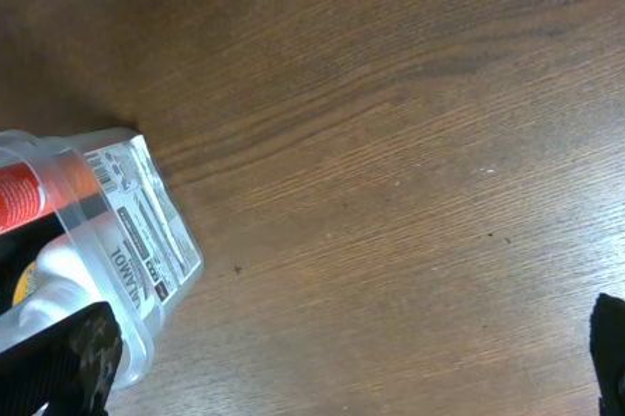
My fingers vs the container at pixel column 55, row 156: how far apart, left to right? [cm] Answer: My estimate is 13.6 cm left.
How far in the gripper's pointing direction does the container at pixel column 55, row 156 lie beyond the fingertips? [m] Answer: 0.126 m more.
